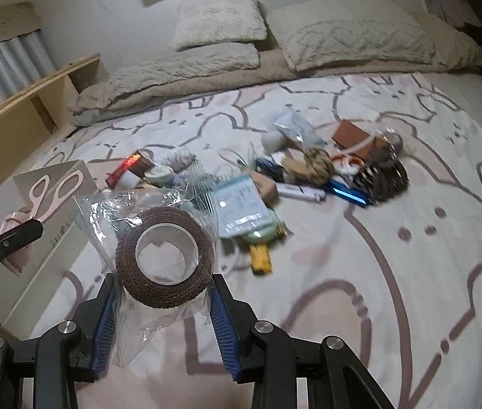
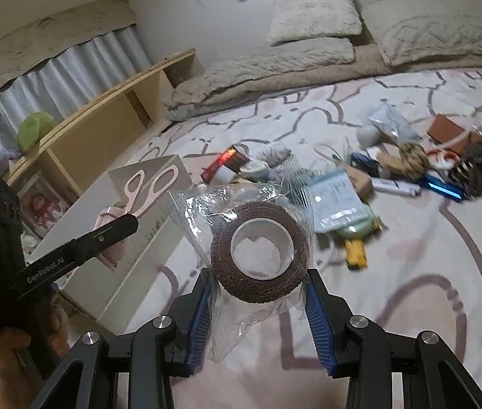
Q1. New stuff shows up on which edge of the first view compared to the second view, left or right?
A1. Right.

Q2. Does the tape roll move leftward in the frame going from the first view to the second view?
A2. No.

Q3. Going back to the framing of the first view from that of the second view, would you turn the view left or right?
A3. Right.

